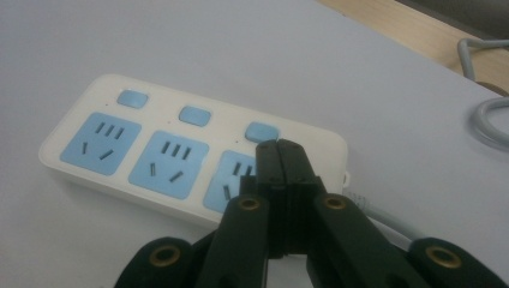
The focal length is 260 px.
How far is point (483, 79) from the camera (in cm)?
24.8
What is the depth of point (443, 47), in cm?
26.8
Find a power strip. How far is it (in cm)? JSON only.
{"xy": [149, 142], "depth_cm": 14.7}
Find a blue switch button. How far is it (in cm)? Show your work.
Location: (262, 132)
Edge pixels: (246, 132), (277, 132)
Size in the image = 277 − 246 = 31 px
True size ≈ 1.8 cm
Depth = focal length × true size ÷ size in the image = 260 × 1.8 ÷ 31 = 15.1 cm
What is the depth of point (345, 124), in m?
0.194
